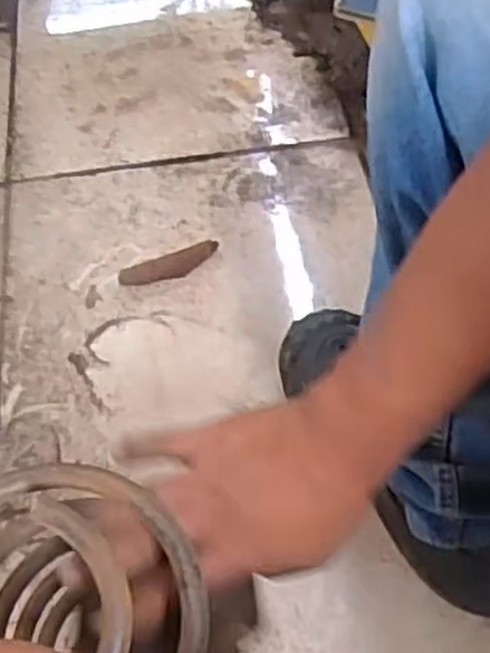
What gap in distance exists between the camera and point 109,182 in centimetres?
91.8

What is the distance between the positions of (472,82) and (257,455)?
8.64 inches

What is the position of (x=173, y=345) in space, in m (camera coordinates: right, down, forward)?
(-0.070, 0.017, 0.787)

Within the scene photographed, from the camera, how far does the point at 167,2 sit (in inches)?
42.98

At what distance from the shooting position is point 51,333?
79.8cm

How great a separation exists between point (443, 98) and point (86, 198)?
1.792ft

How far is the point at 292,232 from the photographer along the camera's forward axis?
0.871 m

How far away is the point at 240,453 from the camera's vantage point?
1.452 feet

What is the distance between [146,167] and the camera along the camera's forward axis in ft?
3.055

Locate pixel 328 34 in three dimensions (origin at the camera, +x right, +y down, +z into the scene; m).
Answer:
(0.104, -0.373, 1.038)

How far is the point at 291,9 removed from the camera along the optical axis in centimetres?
106.0

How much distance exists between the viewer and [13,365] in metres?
0.778

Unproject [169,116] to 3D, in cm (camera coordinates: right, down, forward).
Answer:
(-9.3, -25.4, 97.6)

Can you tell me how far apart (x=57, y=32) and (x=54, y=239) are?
0.373 m

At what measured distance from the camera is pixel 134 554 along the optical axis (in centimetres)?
43.1

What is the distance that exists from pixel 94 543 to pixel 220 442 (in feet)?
0.345

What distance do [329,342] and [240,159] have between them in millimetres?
310
